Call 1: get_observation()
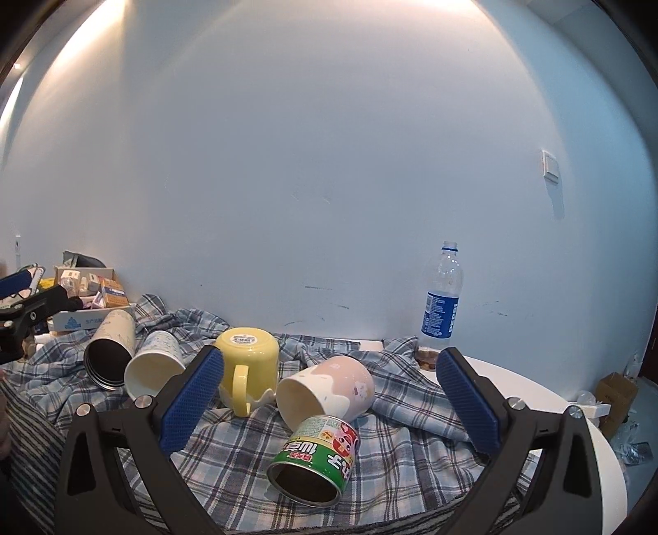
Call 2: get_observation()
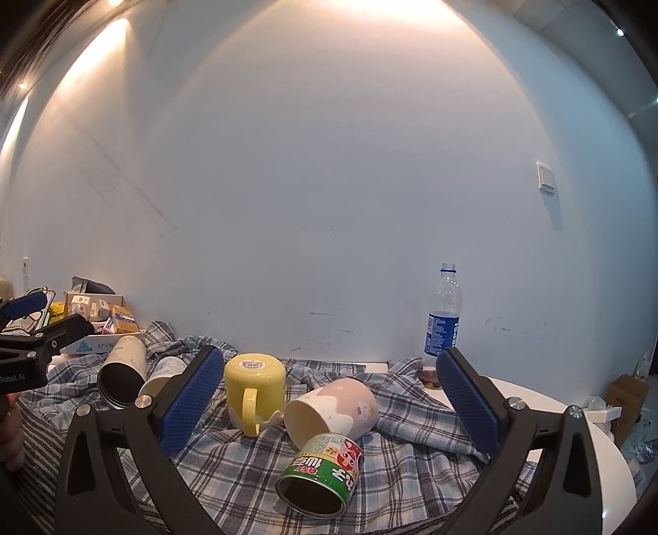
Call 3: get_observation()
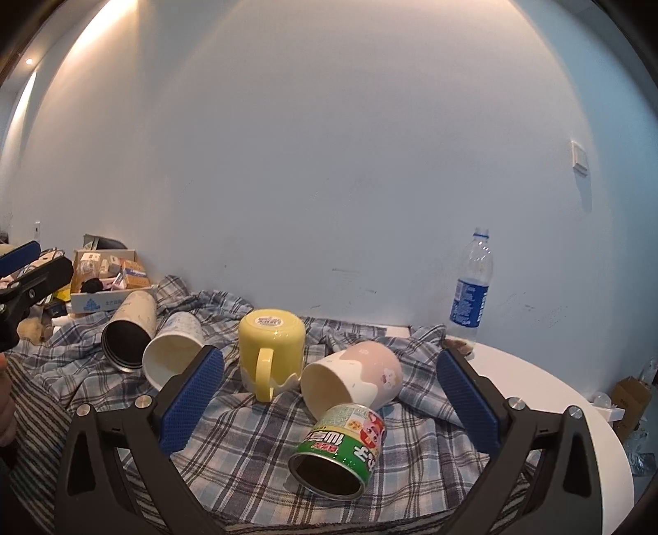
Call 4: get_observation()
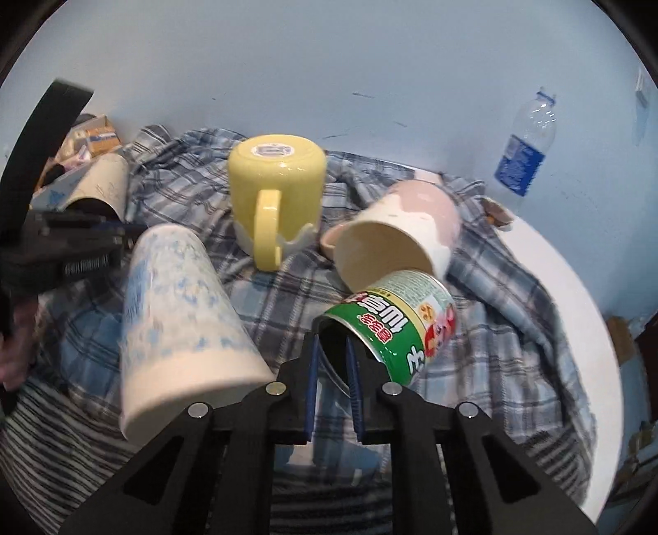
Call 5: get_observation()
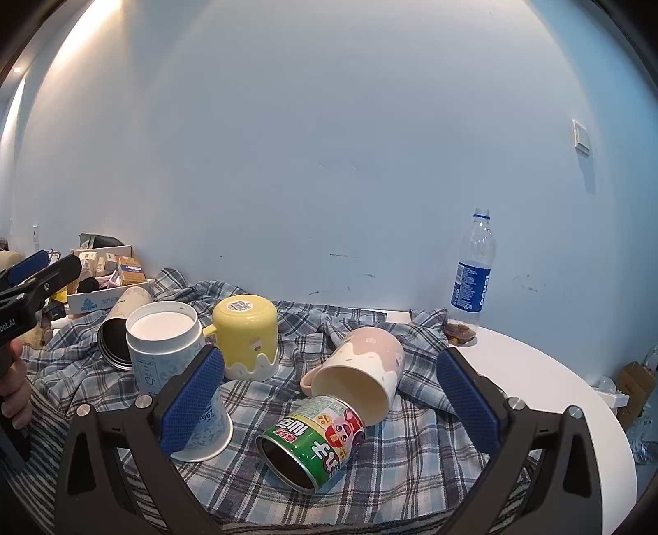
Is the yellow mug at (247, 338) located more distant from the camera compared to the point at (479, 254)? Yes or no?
No.

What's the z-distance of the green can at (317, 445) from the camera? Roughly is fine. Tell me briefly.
It's 6 inches away.

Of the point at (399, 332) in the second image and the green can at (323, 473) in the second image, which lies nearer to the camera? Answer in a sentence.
The nearer one is the green can at (323, 473) in the second image.

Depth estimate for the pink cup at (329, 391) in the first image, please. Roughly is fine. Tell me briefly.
Depth: 9 inches.

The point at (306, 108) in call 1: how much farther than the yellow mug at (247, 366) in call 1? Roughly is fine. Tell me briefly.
Something like 8 inches.

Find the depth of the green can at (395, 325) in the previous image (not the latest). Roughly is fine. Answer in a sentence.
The camera is 5 inches from the green can at (395, 325) in the previous image (not the latest).

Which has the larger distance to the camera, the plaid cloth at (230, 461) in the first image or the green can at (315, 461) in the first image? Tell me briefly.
The plaid cloth is the more distant one.

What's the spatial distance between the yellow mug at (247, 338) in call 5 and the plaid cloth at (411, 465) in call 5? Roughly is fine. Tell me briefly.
It's about 9 inches.

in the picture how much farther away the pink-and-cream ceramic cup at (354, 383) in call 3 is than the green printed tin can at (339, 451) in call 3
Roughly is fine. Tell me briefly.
3 inches.

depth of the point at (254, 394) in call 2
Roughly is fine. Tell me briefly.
11 inches.

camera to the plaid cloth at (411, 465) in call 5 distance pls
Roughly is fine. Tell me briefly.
Estimated at 7 inches.

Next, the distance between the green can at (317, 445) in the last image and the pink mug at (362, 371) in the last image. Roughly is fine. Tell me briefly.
3 inches or so.

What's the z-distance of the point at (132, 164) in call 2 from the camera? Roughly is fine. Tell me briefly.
Estimated at 20 inches.

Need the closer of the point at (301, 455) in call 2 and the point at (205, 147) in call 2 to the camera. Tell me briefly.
The point at (301, 455) in call 2.

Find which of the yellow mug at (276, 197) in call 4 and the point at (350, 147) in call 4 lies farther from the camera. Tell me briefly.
The point at (350, 147) in call 4 is more distant.

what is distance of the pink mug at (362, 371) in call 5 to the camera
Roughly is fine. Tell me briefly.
8 inches.

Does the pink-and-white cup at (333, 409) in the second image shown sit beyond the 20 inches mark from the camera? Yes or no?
No.

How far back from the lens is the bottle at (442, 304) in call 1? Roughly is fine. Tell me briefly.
Roughly 16 inches.

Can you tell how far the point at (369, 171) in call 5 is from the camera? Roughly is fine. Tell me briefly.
That's 18 inches.

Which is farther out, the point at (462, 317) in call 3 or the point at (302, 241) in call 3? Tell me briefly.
The more distant is the point at (302, 241) in call 3.

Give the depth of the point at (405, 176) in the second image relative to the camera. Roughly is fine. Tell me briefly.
Maybe 21 inches.

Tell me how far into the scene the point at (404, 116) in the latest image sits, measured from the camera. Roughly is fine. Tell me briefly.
Close to 17 inches.

